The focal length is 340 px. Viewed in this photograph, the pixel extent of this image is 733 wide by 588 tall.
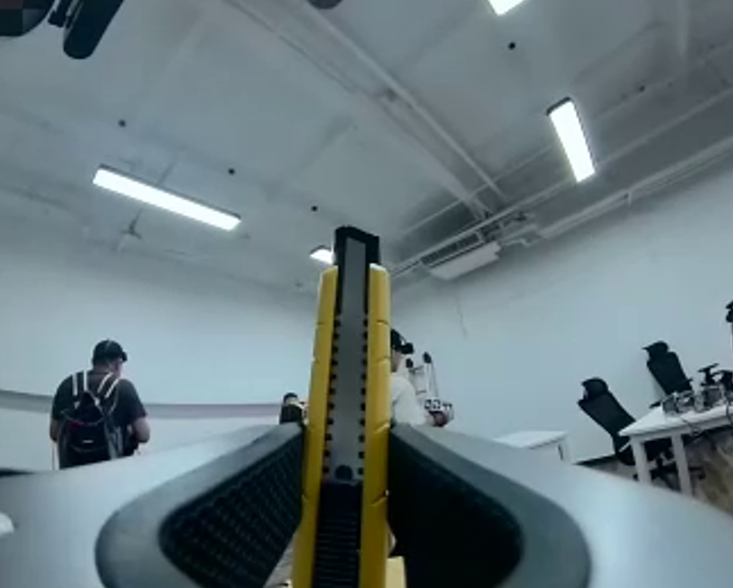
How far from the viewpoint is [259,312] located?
4068mm

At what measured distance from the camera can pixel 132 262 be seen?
9.987ft

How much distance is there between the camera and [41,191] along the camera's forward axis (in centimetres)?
224.3

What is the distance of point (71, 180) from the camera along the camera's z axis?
2.265m

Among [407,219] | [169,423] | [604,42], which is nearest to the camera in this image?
[604,42]

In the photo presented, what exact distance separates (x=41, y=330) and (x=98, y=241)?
1.012 metres

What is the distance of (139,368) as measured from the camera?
2.892 meters

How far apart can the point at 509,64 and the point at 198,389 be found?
414.9 cm

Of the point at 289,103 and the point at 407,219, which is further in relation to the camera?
the point at 407,219

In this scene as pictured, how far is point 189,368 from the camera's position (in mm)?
3268

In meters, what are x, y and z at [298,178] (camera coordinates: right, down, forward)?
(-0.623, -1.056, 2.984)

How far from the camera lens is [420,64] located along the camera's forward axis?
7.229 ft

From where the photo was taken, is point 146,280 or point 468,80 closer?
point 468,80

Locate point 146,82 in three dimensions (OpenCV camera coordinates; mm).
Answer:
(-1475, -1387, 1787)

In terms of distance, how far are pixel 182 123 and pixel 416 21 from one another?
1830 millimetres

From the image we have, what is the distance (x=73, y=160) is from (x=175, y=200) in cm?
110.4

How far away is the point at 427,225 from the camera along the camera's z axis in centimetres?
408.7
